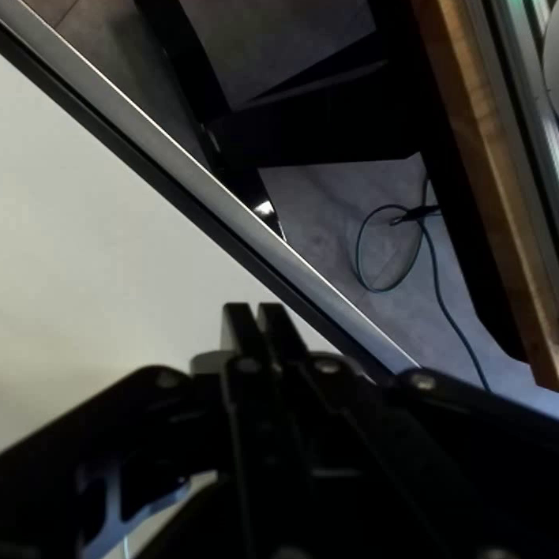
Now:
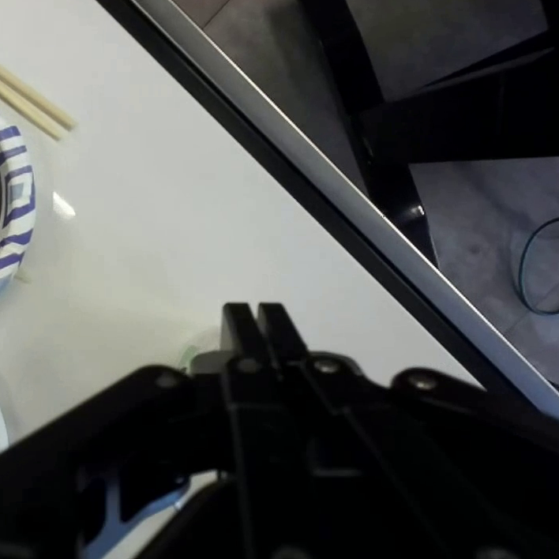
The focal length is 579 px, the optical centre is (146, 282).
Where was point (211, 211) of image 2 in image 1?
[119, 250]
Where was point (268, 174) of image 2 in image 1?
[173, 206]
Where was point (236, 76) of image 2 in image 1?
[125, 104]
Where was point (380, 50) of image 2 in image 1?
[219, 60]
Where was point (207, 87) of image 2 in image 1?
[96, 116]
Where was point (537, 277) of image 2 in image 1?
[370, 259]
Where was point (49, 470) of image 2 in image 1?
on the gripper
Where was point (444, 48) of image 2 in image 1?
[275, 57]
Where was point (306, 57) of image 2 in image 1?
[152, 67]
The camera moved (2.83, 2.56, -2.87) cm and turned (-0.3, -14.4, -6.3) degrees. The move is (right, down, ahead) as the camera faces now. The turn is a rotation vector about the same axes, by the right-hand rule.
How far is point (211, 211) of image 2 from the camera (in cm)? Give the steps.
Same point in image 1: (119, 250)
Lens distortion: small
Without the rotation = (119, 250) rotated by (0.3, 14.4, 6.3) degrees = (270, 252)
Parallax in x = 270 - 211 = 59 px
Pixels from centre = 270 - 146 = 124 px
Depth = (focal length · move right - pixels from centre · move ahead) / parallax = (579 · 2.83 - 124 · (-2.87)) / 59 = (1638.57 - (-355.88)) / 59 = 1994.45 / 59 = 33.8 cm
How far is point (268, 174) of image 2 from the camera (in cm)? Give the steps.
Same point in image 1: (173, 206)
Lens distortion: small
Without the rotation = (173, 206) rotated by (0.3, 14.4, 6.3) degrees = (333, 211)
Parallax in x = 333 - 268 = 65 px
Pixels from centre = 333 - 146 = 187 px
Depth = (focal length · move right - pixels from centre · move ahead) / parallax = (579 · 2.83 - 187 · (-2.87)) / 65 = (1638.57 - (-536.69)) / 65 = 2175.26 / 65 = 33.5 cm
